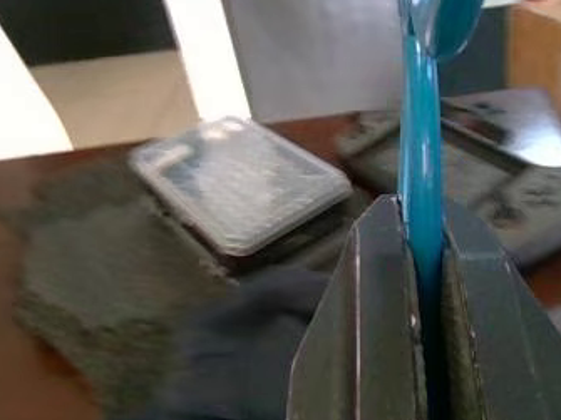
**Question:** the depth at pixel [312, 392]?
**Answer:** 7.3 cm

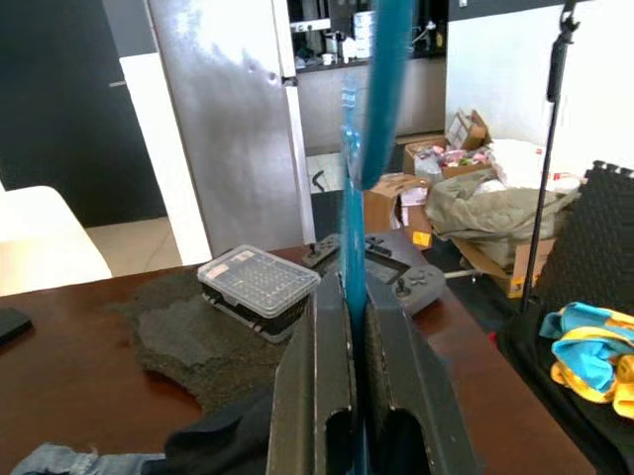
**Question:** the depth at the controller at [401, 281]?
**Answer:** 47.5 cm

